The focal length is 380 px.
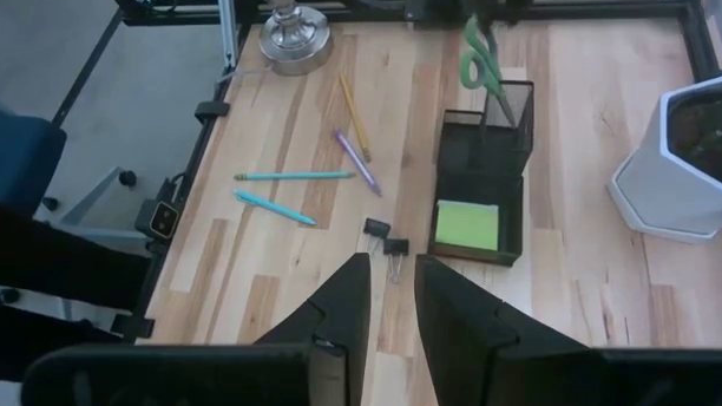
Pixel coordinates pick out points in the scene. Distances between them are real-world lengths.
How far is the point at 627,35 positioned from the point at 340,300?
731mm

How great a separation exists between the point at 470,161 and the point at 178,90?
1799mm

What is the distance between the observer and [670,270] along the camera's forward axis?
1.476 feet

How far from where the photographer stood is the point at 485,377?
0.06 m

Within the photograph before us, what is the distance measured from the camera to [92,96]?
1.96m

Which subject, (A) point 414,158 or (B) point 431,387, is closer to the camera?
(B) point 431,387

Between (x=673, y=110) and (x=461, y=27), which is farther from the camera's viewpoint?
(x=461, y=27)

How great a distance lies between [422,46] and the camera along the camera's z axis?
2.129 feet

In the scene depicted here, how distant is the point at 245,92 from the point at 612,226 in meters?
0.59

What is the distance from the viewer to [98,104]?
1.93 m

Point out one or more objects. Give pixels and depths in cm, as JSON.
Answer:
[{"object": "yellow pen", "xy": [349, 102], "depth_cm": 61.6}, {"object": "purple pen", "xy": [360, 162], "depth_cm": 56.6}, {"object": "black organizer", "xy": [483, 175], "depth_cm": 49.4}, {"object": "wooden table", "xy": [590, 281], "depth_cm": 45.8}, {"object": "white pot", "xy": [680, 164], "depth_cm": 35.8}]

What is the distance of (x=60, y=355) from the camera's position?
35 mm

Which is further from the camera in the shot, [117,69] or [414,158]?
[117,69]

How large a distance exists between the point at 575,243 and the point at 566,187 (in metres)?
0.08

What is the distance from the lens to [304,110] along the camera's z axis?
0.63m

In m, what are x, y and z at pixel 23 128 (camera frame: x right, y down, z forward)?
(-1.015, -0.225, 1.118)

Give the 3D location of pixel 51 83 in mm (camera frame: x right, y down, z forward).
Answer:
(-1697, -656, 2042)

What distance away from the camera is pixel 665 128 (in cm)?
37.9
